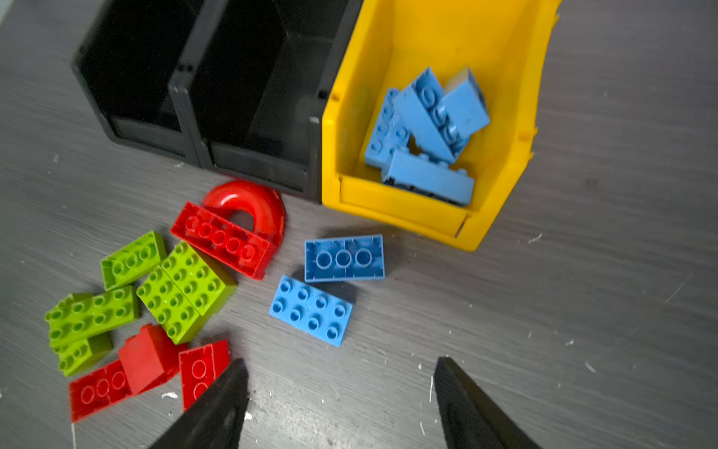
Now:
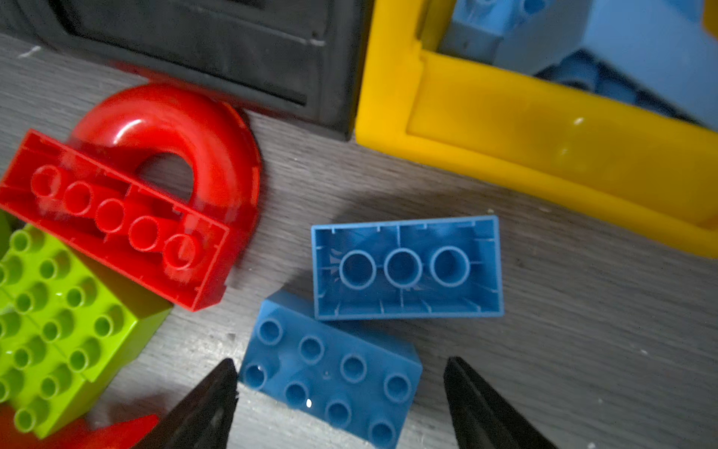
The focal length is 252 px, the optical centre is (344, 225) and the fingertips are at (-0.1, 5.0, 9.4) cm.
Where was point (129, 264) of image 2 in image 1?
[224, 259]
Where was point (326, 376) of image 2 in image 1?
[308, 308]
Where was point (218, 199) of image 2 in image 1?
[264, 230]
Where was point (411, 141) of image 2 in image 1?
[342, 205]
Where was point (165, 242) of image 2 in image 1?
[241, 249]
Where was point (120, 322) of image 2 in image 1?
[218, 285]
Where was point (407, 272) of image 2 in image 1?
[345, 261]
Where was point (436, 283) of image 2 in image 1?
[358, 265]
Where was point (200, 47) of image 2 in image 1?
[262, 170]
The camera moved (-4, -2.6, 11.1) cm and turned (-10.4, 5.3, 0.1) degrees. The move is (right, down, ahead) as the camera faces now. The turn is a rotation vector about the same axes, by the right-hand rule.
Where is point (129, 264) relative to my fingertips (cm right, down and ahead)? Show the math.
Same point in image 1: (224, 259)
Lens distortion: small
Without the rotation = (224, 259) rotated by (10.4, -5.3, -0.1) degrees = (195, 214)
Disparity in x = 195 − 129 = 66 px
Pixels from centre = 195 − 344 = -149 px
Depth = (focal length × move right − pixels from centre × move ahead) / disparity = (252 × (-4) − (-149) × 11.1) / 66 = (-1008 − (-1653.9)) / 66 = 645.9 / 66 = 9.8 cm
Right of the camera = (x − centre x) × depth / focal length = (129 − 344) × 9.8 / 252 = -8.4 cm
Down from the camera = (y − centre y) × depth / focal length = (264 − 225) × 9.8 / 252 = 1.5 cm
From the fingertips = (right, down, depth) − fingertips = (-8.4, 1.5, 9.8) − (-0.1, 5.0, 9.4) = (-8.3, -3.5, 0.4) cm
Would closing now pinch that exact spot? no
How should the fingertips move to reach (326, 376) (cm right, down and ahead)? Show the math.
Same point in image 1: (308, 308)
Lens distortion: small
Without the rotation = (308, 308) rotated by (10.4, -5.3, -0.1) degrees = (286, 261)
Disparity in y = 261 − 376 = -115 px
Pixels from centre = 261 − 225 = 36 px
Depth = (focal length × move down − pixels from centre × move ahead) / disparity = (252 × (-2.6) − 36 × 11.1) / (-115) = (-655.2 − 399.6) / (-115) = -1054.8 / (-115) = 9.2 cm
Right of the camera ≈ -0.6 cm
Down from the camera ≈ 5.2 cm
From the fingertips = (right, down, depth) − fingertips = (-0.6, 5.2, 9.2) − (-0.1, 5.0, 9.4) = (-0.5, 0.2, -0.2) cm
Would closing now pinch that exact spot? yes
